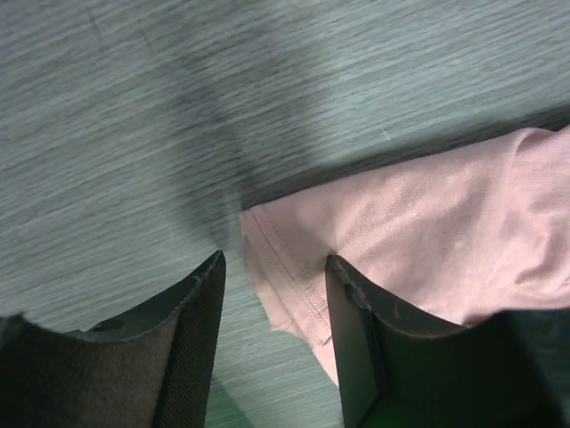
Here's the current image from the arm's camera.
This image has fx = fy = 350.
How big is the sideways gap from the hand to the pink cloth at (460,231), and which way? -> Something like 7.3 cm to the right.
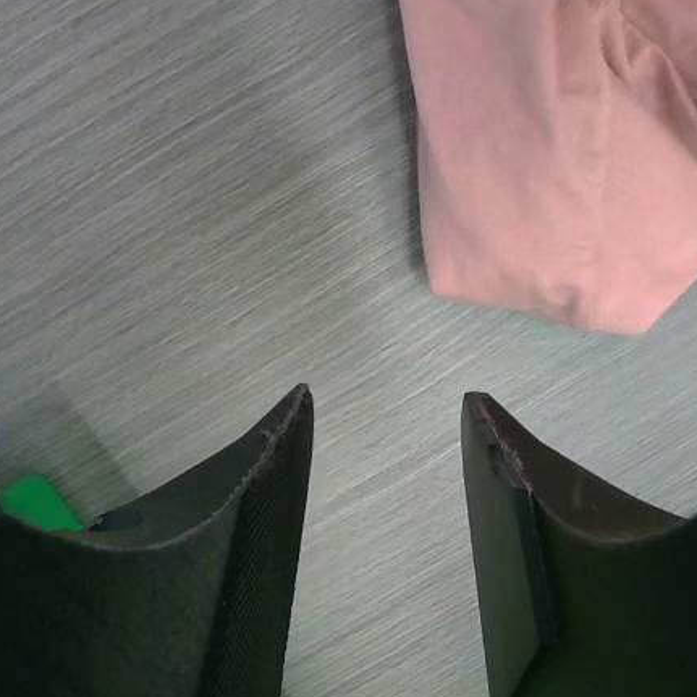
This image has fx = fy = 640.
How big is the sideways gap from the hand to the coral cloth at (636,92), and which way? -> Something like 10.1 cm to the right.
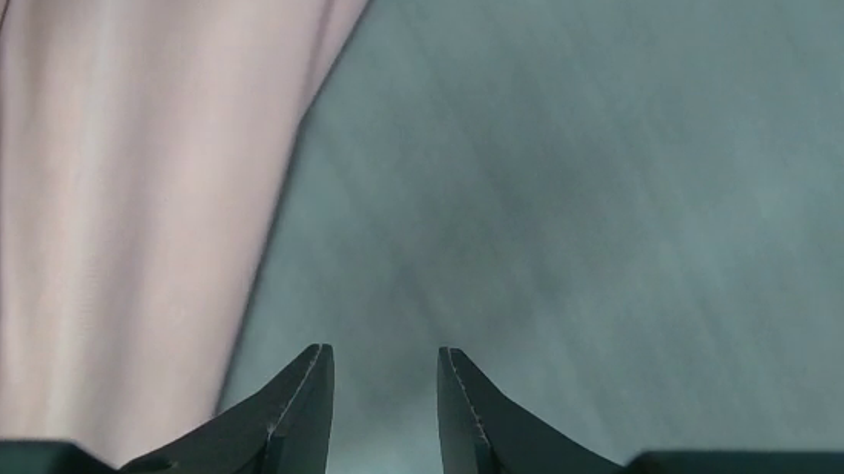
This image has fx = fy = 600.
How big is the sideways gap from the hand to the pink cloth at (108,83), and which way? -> Something like 8.3 cm to the left.
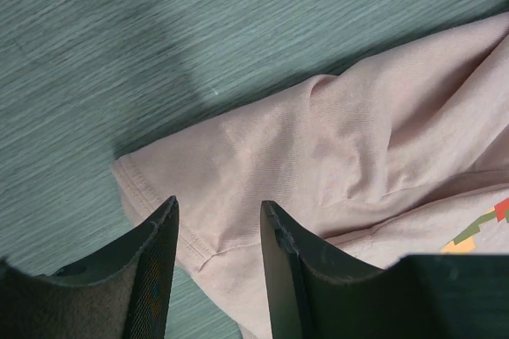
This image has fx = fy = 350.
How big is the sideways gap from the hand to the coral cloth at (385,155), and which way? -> Something like 8.8 cm to the right.
